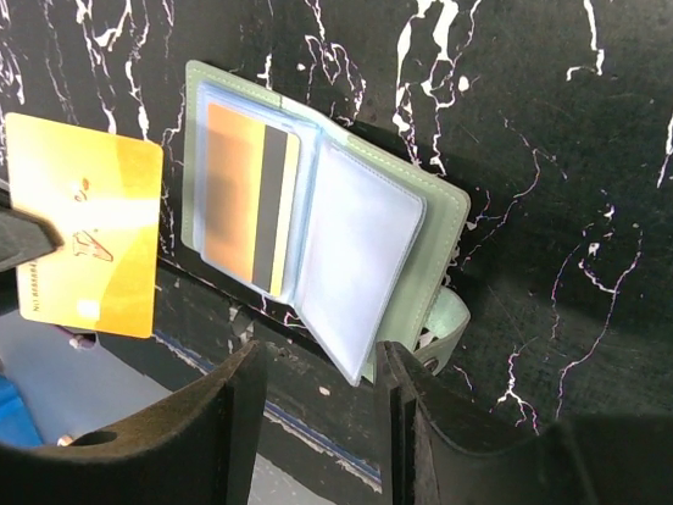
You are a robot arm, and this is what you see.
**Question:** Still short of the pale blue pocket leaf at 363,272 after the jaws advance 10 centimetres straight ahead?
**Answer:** no

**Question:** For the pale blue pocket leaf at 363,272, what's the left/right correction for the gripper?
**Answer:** 17 millimetres right

